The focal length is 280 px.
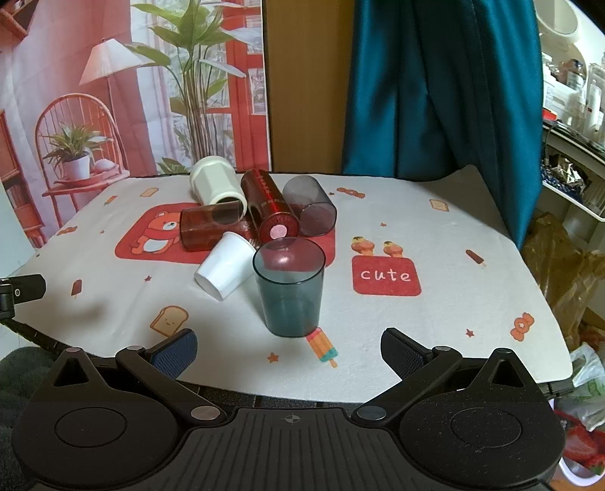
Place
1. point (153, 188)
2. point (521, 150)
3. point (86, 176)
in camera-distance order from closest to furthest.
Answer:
point (521, 150) → point (153, 188) → point (86, 176)

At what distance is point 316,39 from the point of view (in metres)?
0.492

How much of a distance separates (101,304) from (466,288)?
51.7 cm

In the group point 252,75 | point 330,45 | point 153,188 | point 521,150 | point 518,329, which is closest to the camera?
point 518,329

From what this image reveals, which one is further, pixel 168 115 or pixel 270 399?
pixel 168 115

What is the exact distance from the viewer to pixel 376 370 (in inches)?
10.55

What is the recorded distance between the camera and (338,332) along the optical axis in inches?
12.02

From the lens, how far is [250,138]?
0.789 m

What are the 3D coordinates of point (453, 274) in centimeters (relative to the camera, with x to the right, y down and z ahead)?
(23.5, 1.5, 36.7)

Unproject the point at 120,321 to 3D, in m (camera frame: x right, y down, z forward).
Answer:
(-0.225, 0.075, 0.315)

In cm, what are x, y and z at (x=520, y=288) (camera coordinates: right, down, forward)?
(35.3, 3.9, 33.3)

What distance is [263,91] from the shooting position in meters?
0.698

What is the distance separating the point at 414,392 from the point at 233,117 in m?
0.847

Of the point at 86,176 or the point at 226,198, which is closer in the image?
the point at 226,198

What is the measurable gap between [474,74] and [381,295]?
39.2 centimetres

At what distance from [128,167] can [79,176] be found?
0.220m

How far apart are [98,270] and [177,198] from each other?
0.238 metres

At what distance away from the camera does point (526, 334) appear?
27.2cm

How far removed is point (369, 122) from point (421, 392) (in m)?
0.582

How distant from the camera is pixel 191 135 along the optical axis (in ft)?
2.512

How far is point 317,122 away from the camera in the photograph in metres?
0.636

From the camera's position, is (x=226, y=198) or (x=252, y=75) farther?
(x=252, y=75)

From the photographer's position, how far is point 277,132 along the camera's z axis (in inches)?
29.84
